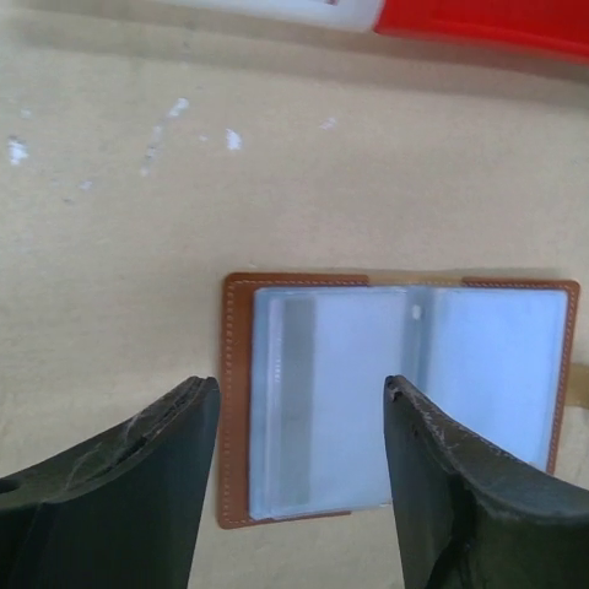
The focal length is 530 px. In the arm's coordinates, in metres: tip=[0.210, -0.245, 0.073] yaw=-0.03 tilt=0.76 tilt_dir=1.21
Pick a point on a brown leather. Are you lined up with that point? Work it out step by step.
Brown leather: pixel (243, 282)
Going straight down, the gripper lands at: (260, 349)
Error right in the image ≈ -0.006 m
Error up in the image ≈ 0.025 m
Image right, in the arm's axes = (cos(yaw), sin(yaw)) = (cos(-0.03), sin(-0.03)) = (1.000, -0.030)
Image up, in the arm's axes = (-sin(yaw), cos(yaw)) = (0.030, 1.000)
Move = error right · image right + error up · image up = -0.006 · (1.000, -0.030) + 0.025 · (0.030, 1.000) = (-0.005, 0.025) m
Target = tip + move = (0.210, -0.245) + (-0.005, 0.025) = (0.205, -0.220) m
Length of the move = √((-0.005)² + 0.025²) = 0.025 m
Lined up (within 0.02 m)? 0.025 ≥ 0.02, so no
